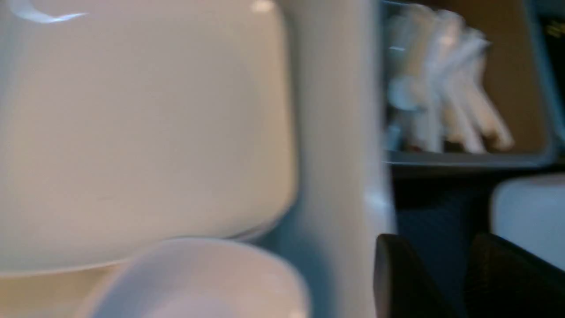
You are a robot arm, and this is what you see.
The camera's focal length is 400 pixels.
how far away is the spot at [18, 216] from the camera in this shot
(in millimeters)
272

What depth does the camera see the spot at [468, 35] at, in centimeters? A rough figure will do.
47

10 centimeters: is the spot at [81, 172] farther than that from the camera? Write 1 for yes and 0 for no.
1

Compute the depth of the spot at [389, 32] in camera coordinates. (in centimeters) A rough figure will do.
45

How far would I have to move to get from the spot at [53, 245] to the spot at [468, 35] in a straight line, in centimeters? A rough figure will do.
47

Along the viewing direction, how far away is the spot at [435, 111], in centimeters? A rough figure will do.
43

